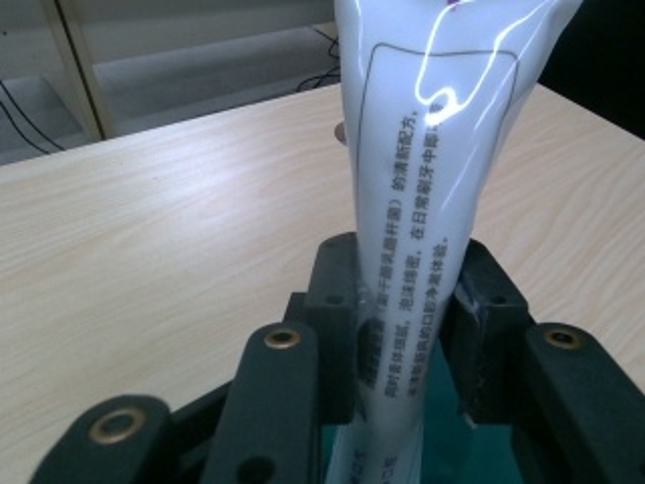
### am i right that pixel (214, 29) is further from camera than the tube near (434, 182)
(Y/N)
Y.

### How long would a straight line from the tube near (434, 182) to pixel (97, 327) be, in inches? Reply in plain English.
The straight-line distance between the tube near (434, 182) and pixel (97, 327) is 8.3 inches.

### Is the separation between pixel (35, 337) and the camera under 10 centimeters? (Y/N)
N.

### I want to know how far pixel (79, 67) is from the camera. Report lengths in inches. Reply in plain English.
The camera sees pixel (79, 67) at a depth of 49.3 inches.

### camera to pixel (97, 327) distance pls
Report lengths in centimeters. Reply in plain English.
Looking through the camera, pixel (97, 327) is about 22.9 centimeters away.

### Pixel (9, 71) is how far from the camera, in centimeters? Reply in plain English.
The camera is separated from pixel (9, 71) by 115.6 centimeters.

